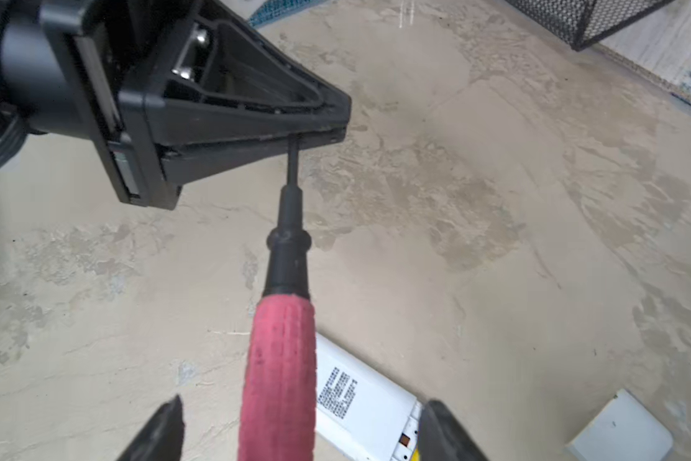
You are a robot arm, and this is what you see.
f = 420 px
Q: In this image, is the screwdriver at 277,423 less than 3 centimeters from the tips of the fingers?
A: Yes
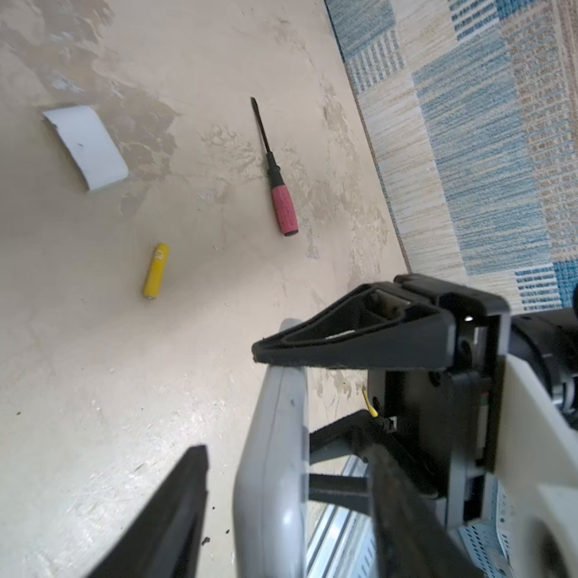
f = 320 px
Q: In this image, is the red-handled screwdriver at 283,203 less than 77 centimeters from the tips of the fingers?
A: Yes
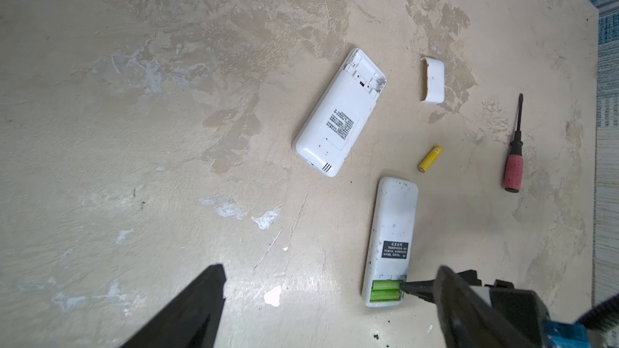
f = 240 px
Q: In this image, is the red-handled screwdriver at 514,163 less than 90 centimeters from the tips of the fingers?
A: Yes
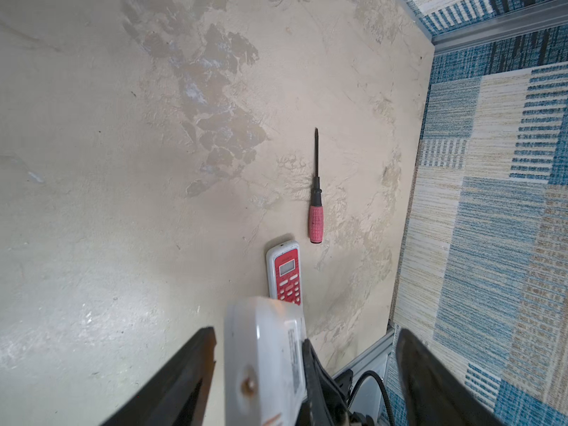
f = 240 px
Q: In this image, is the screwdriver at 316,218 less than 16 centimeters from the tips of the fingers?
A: No
